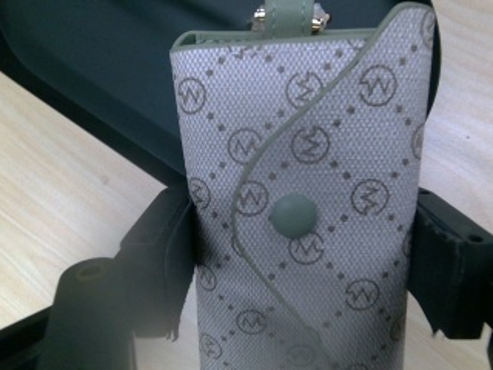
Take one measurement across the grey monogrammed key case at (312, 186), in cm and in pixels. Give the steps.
Physical span: about 5.3 cm
Edge pixels: (188, 186), (416, 186)
Span in pixels = 416 - 188 = 228 px
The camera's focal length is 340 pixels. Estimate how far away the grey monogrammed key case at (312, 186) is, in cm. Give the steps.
Distance = focal length * physical span / span in pixels = 340 * 5.3 / 228 = 7.9 cm
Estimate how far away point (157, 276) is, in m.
0.068
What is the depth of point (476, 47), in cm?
16.7
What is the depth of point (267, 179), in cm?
7.5
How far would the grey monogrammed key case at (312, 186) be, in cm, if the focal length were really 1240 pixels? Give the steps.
Distance = focal length * physical span / span in pixels = 1240 * 5.3 / 228 = 28.8 cm
